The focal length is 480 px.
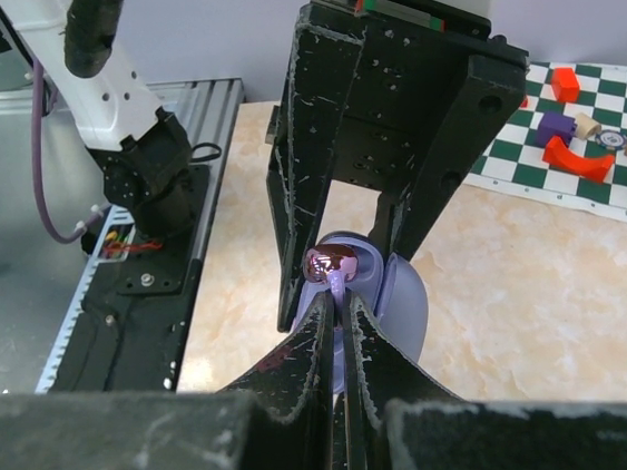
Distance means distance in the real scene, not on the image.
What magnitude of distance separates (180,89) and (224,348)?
471mm

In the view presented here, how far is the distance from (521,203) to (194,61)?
53.3cm

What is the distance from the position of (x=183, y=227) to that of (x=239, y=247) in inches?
2.77

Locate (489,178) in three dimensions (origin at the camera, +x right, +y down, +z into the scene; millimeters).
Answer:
(215, -69, 573)

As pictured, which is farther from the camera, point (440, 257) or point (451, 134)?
point (440, 257)

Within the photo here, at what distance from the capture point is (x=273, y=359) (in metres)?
0.093

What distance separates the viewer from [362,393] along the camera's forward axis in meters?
0.075

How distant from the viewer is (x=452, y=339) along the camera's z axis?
1.467ft

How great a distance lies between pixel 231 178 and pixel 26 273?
0.836ft

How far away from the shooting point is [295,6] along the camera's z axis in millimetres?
684

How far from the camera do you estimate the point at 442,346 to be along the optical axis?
0.443 meters

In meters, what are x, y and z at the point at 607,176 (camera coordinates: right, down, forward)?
(0.354, -0.070, 0.549)

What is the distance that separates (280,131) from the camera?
200 mm

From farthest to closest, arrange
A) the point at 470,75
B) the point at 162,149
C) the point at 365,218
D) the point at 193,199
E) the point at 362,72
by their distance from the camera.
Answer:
1. the point at 193,199
2. the point at 365,218
3. the point at 162,149
4. the point at 362,72
5. the point at 470,75

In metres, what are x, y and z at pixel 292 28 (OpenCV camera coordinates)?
(-0.030, -0.303, 0.711)

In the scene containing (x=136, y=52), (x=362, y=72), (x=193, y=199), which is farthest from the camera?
(x=136, y=52)

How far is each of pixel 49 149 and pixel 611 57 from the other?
2.828ft

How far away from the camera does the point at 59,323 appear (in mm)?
515

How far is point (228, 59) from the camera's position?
757 mm

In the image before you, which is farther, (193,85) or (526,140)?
(193,85)

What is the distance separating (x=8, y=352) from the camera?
49.9 cm

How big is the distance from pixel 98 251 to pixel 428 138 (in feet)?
1.630

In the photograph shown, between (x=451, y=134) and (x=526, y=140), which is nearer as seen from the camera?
(x=451, y=134)
